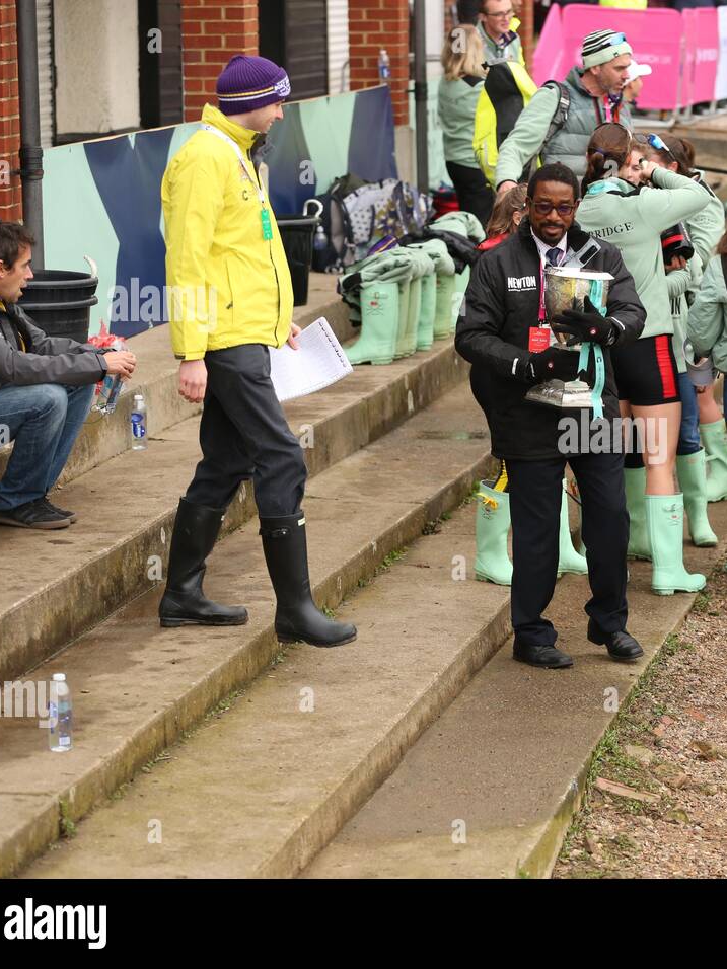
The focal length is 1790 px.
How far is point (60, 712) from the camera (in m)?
5.309
